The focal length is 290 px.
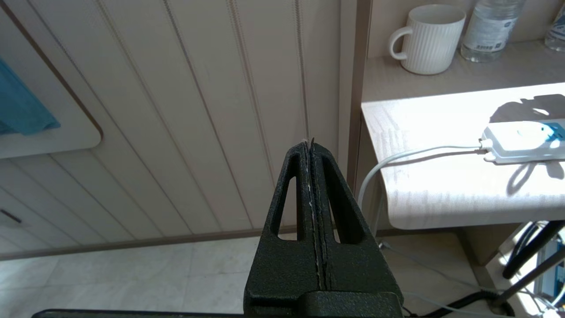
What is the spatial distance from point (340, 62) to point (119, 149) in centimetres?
69.2

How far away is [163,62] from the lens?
2.249 ft

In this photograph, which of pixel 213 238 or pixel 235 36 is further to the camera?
pixel 213 238

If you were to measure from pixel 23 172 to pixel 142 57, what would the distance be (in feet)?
2.148

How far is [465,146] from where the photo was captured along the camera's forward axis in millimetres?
439

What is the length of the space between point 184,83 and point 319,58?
339 millimetres

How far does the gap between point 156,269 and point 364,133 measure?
1.110 metres

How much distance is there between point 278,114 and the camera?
81.4cm

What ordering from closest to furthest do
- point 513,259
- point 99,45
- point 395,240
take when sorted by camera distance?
point 99,45
point 513,259
point 395,240

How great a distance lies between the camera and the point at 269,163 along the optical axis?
96.4cm

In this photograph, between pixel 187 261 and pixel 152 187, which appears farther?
pixel 187 261

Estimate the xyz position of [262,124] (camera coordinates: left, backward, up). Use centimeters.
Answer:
(7.0, -83.9, 11.2)

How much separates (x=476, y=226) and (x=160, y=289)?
1.263 meters

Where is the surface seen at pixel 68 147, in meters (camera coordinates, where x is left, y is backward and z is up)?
(0.644, -0.856, 0.047)

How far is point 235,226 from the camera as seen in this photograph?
125.5cm

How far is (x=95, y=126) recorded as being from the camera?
0.805m

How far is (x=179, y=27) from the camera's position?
62.7cm

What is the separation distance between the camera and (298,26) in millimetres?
636

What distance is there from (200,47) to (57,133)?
19.92 inches

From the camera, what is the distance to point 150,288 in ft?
3.899

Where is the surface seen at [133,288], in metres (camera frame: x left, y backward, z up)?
(0.633, -1.201, -0.515)

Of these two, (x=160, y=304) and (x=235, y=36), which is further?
(x=160, y=304)

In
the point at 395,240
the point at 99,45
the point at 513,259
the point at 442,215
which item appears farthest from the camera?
the point at 395,240
